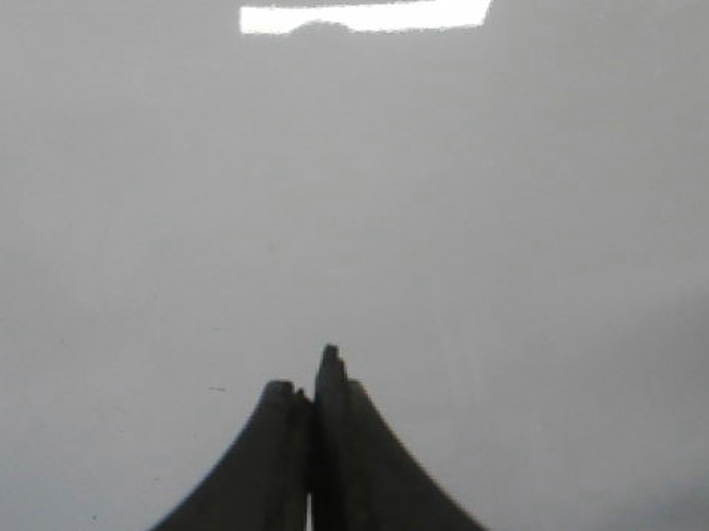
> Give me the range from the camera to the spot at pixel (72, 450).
approx. 33.2 cm
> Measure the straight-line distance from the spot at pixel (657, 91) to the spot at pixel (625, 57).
approx. 2.2 cm
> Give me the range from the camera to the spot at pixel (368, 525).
approx. 7.6 cm
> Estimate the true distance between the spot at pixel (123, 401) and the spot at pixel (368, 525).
approx. 27.9 cm
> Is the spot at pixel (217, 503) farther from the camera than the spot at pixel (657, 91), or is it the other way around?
the spot at pixel (657, 91)
